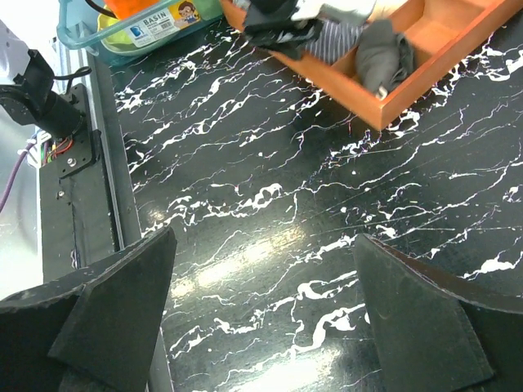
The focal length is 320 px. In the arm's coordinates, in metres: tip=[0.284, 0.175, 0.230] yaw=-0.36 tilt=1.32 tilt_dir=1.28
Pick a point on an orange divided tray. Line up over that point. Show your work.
Orange divided tray: pixel (444, 30)
Where the gripper would land: (316, 301)
Error right in the image ≈ 0.199 m
Error up in the image ≈ 0.336 m
Image right, in the arm's axes = (cos(yaw), sin(yaw)) = (cos(-0.36), sin(-0.36)) = (0.936, -0.352)
Image up, in the arm's axes = (-sin(yaw), cos(yaw)) = (0.352, 0.936)
Move = error right · image right + error up · image up = 0.199 · (0.936, -0.352) + 0.336 · (0.352, 0.936) = (0.305, 0.244) m
Target = tip + move = (0.284, 0.175) + (0.305, 0.244) = (0.589, 0.419) m
Length of the move = √(0.305² + 0.244²) = 0.391 m
Lined up before the move (within 0.02 m)? 0.391 ≥ 0.02, so no
